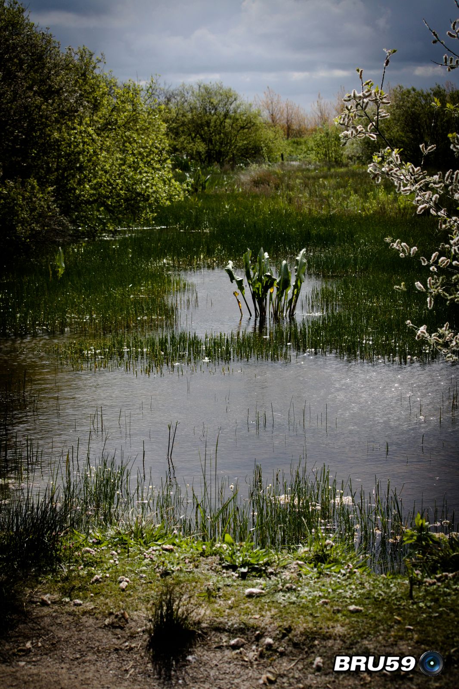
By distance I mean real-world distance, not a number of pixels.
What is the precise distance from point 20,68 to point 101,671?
1645cm

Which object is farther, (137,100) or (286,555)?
(137,100)

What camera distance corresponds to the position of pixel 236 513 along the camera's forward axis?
4.59m

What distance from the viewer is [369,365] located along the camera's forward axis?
9086 mm

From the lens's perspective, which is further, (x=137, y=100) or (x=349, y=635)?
(x=137, y=100)

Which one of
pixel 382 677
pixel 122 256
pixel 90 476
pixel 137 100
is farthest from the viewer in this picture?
pixel 137 100

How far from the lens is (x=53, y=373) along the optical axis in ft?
28.9

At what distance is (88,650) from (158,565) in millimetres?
792

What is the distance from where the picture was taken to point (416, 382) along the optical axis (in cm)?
828

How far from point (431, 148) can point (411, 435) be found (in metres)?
2.90

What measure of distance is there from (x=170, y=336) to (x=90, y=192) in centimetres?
880

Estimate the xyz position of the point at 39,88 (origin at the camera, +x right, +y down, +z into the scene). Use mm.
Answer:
(-5001, -6734, 16812)

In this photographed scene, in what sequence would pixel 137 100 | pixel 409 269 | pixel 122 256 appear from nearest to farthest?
pixel 409 269 → pixel 122 256 → pixel 137 100

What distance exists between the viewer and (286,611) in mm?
3348

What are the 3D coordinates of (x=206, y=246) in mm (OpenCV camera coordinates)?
(-665, -2814, 18438)

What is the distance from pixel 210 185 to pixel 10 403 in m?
24.4

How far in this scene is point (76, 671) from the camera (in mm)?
3006

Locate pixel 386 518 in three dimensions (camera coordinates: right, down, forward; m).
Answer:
(1.17, 1.30, 4.79)

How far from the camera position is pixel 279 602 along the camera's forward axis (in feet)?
11.3

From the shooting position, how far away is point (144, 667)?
120 inches

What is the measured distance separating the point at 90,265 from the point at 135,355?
7080 millimetres

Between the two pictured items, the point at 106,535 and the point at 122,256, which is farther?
the point at 122,256

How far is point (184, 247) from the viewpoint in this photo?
60.5 feet
